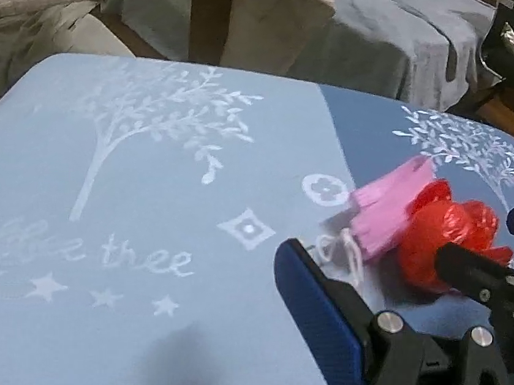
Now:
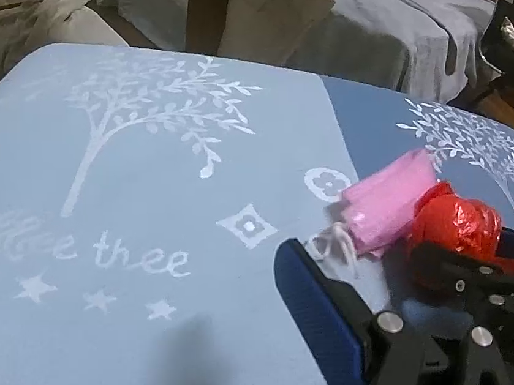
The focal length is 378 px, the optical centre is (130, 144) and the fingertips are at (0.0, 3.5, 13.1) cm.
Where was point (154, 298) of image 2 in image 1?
[159, 295]
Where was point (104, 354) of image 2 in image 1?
[111, 349]
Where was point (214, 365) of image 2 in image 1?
[213, 365]
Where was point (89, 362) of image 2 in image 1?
[97, 356]
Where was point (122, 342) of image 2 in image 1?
[128, 338]
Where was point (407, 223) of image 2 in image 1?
[403, 227]
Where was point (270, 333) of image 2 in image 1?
[268, 332]
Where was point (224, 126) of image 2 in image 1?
[225, 134]
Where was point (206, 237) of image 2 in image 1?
[208, 239]
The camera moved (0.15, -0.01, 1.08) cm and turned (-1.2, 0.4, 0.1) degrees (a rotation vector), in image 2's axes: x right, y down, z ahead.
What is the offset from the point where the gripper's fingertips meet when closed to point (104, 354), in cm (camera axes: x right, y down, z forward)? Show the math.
Match in image 1: (111, 349)
Lens distortion: significant, but it mostly cancels in the depth
With the camera's turn undone = (111, 349) rotated by (1.2, -0.4, -0.1) degrees = (109, 339)
Disparity in y = 339 - 354 = -15 px
Pixels from centre = 339 - 144 = 195 px
Depth = (focal length * move down - pixels from centre * move ahead) / disparity = (378 * (-0.01) - 195 * 1.08) / (-15) = (-3.78 - 210.6) / (-15) = -214.38 / (-15) = 14.3 cm
Right of the camera ~ -1.1 cm
Down from the camera ~ 8.9 cm
From the fingertips = (right, down, depth) - fingertips = (-1.1, 8.9, 14.3) - (0.0, 3.5, 13.1) = (-1.1, 5.4, 1.2) cm
Would closing now pinch that exact spot? no
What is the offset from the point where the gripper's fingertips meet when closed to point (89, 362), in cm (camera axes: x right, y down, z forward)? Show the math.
Match in image 1: (97, 356)
Lens distortion: significant, but it mostly cancels in the depth
With the camera's turn undone = (97, 356) rotated by (1.2, -0.4, -0.1) degrees = (95, 346)
Disparity in y = 346 - 362 = -16 px
Pixels from centre = 346 - 144 = 202 px
Depth = (focal length * move down - pixels from centre * move ahead) / disparity = (378 * (-0.01) - 202 * 1.08) / (-16) = (-3.78 - 218.16) / (-16) = -221.94 / (-16) = 13.9 cm
Right of the camera ~ -1.7 cm
Down from the camera ~ 9.1 cm
From the fingertips = (right, down, depth) - fingertips = (-1.7, 9.1, 13.9) - (0.0, 3.5, 13.1) = (-1.7, 5.6, 0.8) cm
Would closing now pinch that exact spot? no
